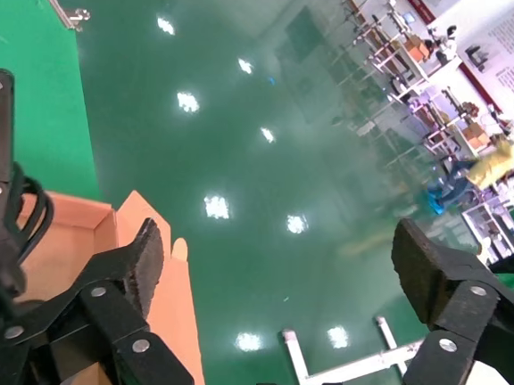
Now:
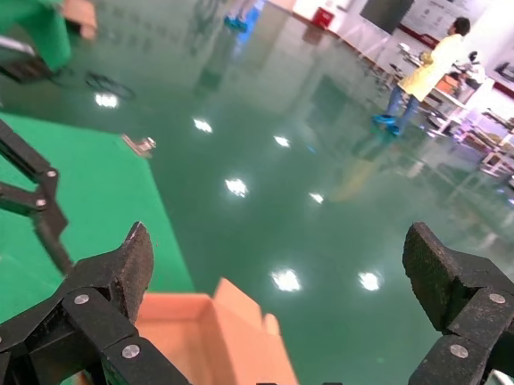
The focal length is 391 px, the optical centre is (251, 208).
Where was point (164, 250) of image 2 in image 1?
[73, 145]
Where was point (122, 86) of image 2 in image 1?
out of view
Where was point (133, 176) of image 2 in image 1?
[53, 48]
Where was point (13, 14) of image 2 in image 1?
out of view
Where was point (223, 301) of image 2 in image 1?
[127, 215]
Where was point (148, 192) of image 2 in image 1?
[69, 72]
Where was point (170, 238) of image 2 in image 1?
[85, 133]
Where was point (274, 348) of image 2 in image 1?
[178, 275]
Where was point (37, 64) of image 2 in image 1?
out of view
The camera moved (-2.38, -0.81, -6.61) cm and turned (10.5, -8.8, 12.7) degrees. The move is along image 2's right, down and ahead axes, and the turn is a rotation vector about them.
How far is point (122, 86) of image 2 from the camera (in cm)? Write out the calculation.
In image 1: out of view, so can't triangulate
Depth ≈ 286.5 cm
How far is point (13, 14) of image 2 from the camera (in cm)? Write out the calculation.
In image 1: out of view, so can't triangulate
Depth ≈ 145.9 cm
